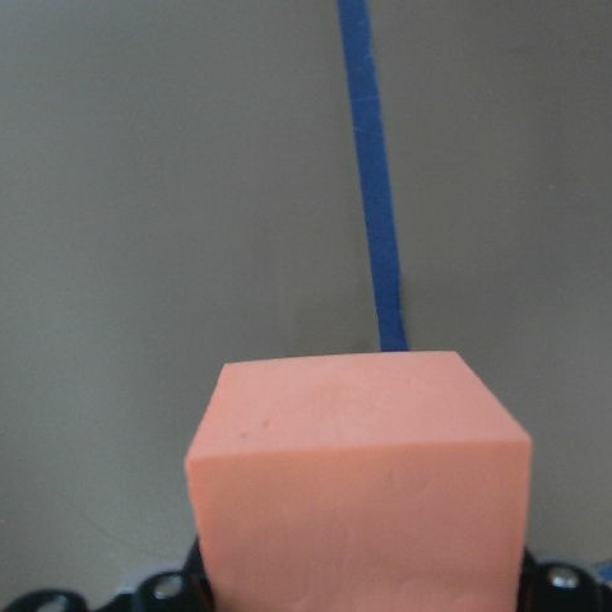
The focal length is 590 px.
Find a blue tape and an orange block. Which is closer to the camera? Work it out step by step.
Blue tape: at (356, 26), depth: about 19.3 cm
Orange block: at (358, 481), depth: about 10.3 cm
Depths: 10.3 < 19.3
Closer to the camera: orange block
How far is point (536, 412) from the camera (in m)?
0.205
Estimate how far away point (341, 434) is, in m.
0.108
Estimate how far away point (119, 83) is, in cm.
19.6
